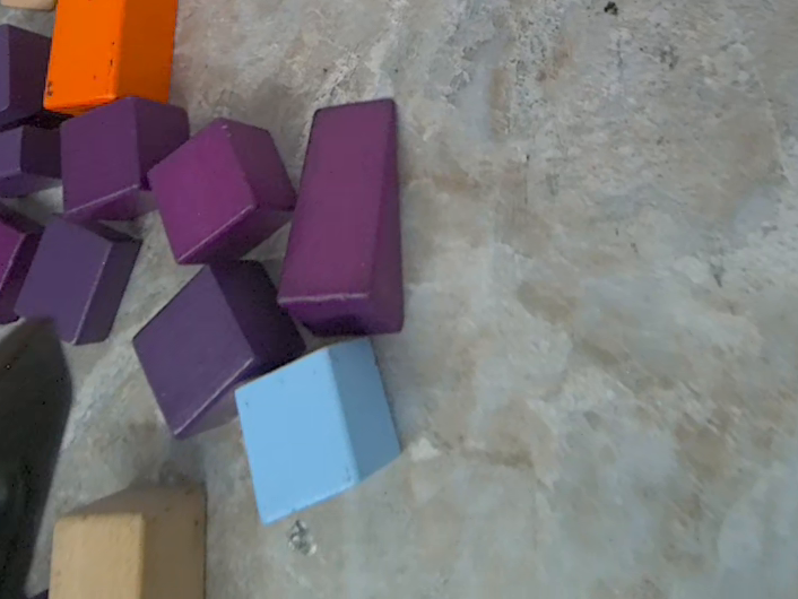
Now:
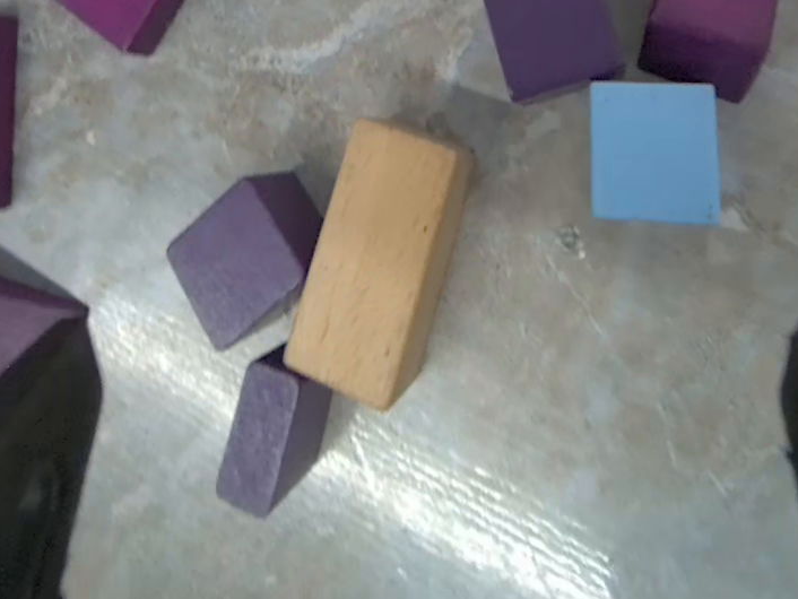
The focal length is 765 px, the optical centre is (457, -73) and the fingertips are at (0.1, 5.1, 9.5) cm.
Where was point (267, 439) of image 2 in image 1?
out of view
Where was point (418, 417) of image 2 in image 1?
out of view
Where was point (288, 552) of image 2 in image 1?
out of view
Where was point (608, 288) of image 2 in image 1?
[343, 572]
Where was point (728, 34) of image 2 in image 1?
[335, 288]
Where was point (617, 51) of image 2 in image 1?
[249, 349]
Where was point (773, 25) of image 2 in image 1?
[403, 247]
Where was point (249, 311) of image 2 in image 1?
out of view
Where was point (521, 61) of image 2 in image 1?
[179, 395]
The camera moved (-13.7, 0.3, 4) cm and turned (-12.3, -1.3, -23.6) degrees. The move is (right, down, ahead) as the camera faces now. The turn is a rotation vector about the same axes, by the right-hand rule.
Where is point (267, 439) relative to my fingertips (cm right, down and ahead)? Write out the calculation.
In image 1: out of view, so can't triangulate
Depth by eye ≈ 21.1 cm
Right of the camera ≈ -5.2 cm
Down from the camera ≈ 13.2 cm
Offset = (right, down, depth) - fingertips = (-5.2, 13.2, 21.1) - (0.1, 5.1, 9.5) = (-5.3, 8.1, 11.6) cm
Is that point where the fingertips would close? no
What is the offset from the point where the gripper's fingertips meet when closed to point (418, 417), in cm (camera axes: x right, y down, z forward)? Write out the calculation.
In image 1: out of view, so can't triangulate
Depth by eye ≈ 23.2 cm
Right of the camera ≈ -1.1 cm
Down from the camera ≈ 13.9 cm
Offset = (right, down, depth) - fingertips = (-1.1, 13.9, 23.2) - (0.1, 5.1, 9.5) = (-1.2, 8.8, 13.7) cm
Is that point where the fingertips would close? no
